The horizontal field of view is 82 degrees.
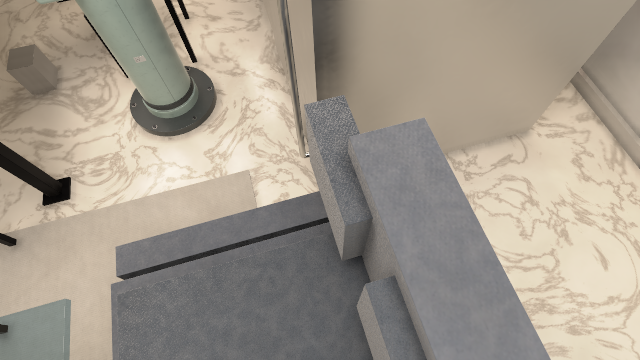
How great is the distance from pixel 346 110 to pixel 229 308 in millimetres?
694

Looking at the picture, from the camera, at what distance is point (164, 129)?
1987 millimetres

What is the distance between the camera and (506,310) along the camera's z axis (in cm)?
70.7

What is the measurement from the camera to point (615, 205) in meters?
1.761

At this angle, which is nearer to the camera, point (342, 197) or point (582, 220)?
point (342, 197)

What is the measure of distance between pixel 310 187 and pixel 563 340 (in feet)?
4.150

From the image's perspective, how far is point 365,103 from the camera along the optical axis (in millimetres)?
1345

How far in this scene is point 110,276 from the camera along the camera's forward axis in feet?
5.443

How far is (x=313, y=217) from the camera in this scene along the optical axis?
1.436 meters

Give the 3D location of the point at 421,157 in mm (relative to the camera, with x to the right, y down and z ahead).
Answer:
(240, -53, 867)

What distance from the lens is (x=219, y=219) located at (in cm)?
144.4

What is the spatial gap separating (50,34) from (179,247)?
202.2cm

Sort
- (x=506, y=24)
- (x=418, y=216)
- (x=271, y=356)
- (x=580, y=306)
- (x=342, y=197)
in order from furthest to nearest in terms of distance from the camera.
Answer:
(x=580, y=306)
(x=506, y=24)
(x=271, y=356)
(x=342, y=197)
(x=418, y=216)

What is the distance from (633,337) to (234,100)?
7.163 ft

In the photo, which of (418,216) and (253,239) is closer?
(418,216)

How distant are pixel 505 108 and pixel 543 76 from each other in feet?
0.656

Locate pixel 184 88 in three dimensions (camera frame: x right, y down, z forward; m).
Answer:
(-0.721, -0.487, 1.950)

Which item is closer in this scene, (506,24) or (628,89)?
(506,24)

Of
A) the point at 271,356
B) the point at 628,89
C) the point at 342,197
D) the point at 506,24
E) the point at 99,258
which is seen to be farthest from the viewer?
the point at 628,89

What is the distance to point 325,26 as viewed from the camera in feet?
3.257

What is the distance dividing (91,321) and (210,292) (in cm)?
80.5

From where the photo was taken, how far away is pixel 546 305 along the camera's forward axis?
1.564 m

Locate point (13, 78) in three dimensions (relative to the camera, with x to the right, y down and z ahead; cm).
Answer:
(-188.4, -62.4, 225.2)
